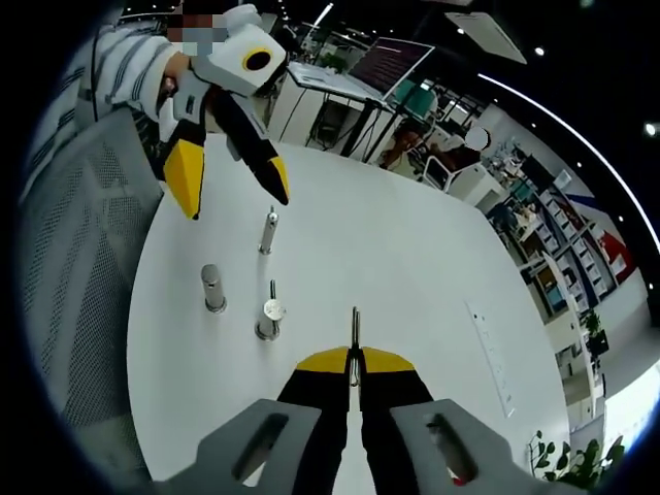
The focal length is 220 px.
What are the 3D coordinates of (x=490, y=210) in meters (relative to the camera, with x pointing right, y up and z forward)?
(2.584, 0.730, 3.199)

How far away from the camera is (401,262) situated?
0.39 metres

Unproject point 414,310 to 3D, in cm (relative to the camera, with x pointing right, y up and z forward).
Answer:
(11.2, -9.4, 33.1)

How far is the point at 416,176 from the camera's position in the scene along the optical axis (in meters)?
2.13

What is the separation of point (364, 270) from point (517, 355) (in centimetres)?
48.8

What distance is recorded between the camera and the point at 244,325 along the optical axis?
211mm

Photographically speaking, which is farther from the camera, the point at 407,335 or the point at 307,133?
the point at 307,133

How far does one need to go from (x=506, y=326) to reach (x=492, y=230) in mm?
556

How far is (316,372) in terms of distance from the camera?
0.267 ft

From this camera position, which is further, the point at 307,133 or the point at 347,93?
the point at 307,133

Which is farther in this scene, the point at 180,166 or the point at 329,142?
the point at 329,142

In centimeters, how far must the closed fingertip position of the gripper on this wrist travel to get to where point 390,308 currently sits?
20.0

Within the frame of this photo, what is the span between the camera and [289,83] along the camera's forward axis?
146.5 centimetres

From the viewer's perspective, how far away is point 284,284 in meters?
0.26

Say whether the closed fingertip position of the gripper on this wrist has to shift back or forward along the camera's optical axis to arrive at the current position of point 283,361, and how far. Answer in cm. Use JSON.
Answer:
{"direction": "forward", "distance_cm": 8.0}

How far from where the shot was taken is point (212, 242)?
250 millimetres

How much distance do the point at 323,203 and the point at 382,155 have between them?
2069 millimetres

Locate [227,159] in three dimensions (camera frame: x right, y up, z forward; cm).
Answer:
(-22.9, 18.2, 35.8)

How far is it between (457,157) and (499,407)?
7.199 ft

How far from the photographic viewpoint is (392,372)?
8.2cm

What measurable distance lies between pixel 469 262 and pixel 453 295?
0.588 feet

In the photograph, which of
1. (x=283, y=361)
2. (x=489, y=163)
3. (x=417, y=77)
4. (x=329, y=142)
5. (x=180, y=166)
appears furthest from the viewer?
(x=489, y=163)

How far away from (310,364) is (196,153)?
0.13 metres

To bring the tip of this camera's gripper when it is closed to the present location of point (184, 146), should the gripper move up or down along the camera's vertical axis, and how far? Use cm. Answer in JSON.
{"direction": "up", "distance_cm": 12.3}

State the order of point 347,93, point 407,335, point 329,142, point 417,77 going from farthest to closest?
point 329,142, point 417,77, point 347,93, point 407,335

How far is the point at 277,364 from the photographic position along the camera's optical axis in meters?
0.20

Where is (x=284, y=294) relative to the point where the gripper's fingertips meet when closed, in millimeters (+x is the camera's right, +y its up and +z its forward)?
(-77, 10, 130)
